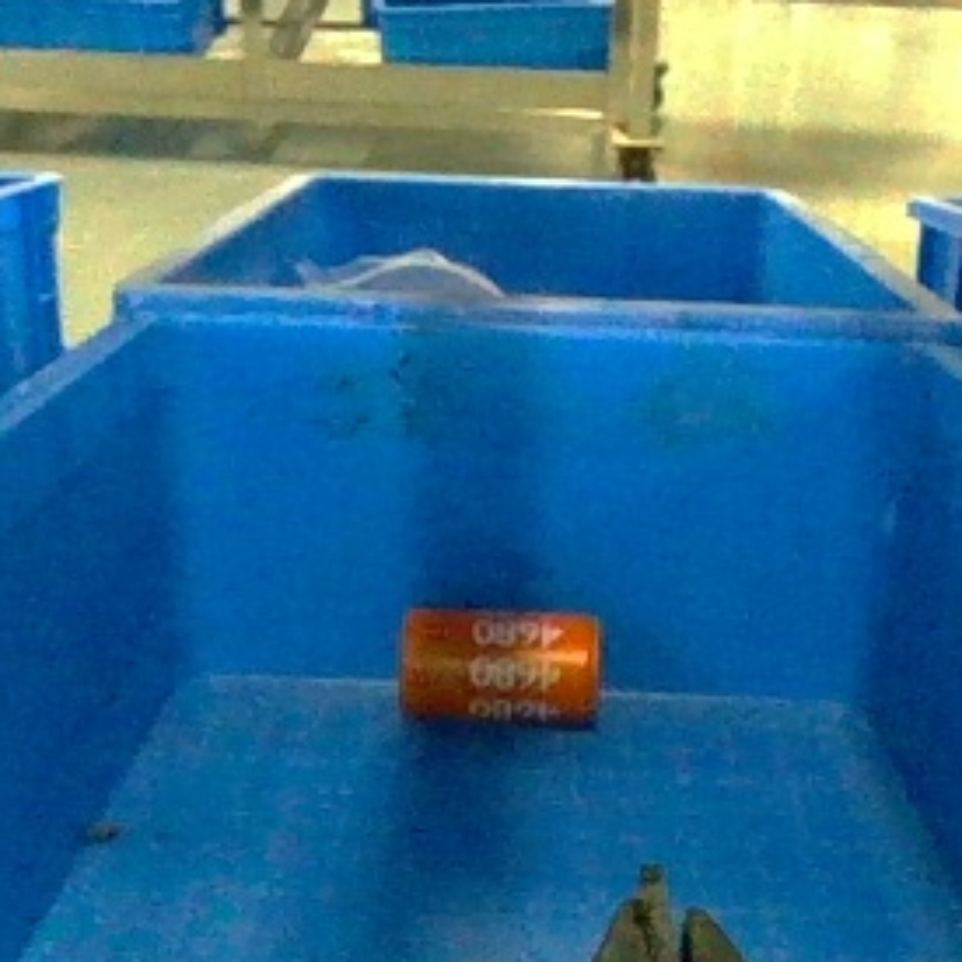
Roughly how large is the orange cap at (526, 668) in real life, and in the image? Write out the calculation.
True size: about 7.6 cm
Edge pixels: (404, 664), (600, 671)
Size in the image = sqrt((600 - 404)^2 + (671 - 664)^2) = 196 px
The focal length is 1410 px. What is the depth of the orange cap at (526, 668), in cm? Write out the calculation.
Distance = focal length * true size / size in the image = 1410 * 7.6 / 196 = 54.7 cm
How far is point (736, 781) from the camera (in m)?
0.541
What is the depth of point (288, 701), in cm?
58.2
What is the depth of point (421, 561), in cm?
57.9
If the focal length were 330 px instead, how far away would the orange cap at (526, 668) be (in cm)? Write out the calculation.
Distance = focal length * true size / size in the image = 330 * 7.6 / 196 = 12.8 cm
